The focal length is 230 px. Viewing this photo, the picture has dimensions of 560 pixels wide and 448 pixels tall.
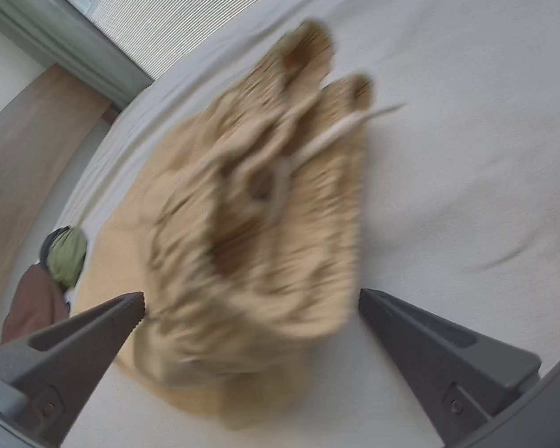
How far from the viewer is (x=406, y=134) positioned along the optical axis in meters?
0.109

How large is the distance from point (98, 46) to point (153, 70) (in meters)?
0.308

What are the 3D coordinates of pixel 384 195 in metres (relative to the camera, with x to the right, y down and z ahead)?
(0.049, -0.012, 0.105)

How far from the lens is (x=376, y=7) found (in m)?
0.172

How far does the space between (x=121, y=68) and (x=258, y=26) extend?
89.5 centimetres

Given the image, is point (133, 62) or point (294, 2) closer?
point (294, 2)

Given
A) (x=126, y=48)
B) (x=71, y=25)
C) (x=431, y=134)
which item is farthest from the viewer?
(x=126, y=48)

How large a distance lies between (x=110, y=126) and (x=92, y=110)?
5.14 inches

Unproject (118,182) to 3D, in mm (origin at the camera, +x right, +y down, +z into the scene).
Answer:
(-293, -67, 354)

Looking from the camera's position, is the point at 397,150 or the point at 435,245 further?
the point at 397,150

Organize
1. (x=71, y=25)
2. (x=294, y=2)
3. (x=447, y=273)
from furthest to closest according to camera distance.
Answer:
1. (x=71, y=25)
2. (x=294, y=2)
3. (x=447, y=273)

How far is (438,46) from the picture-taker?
114 mm

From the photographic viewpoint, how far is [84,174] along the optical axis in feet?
2.301

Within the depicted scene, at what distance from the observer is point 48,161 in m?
0.641

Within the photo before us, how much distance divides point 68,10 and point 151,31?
17.57 inches

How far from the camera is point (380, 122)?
0.396 feet

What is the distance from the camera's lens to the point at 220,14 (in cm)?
72.0

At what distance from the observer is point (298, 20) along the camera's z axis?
0.264 meters

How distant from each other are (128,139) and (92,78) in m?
0.756

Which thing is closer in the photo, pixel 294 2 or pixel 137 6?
pixel 294 2

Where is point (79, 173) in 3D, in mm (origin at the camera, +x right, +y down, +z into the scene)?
(-882, -190, 774)

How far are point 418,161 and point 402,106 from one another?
0.041 metres

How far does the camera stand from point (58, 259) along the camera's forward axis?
288 mm
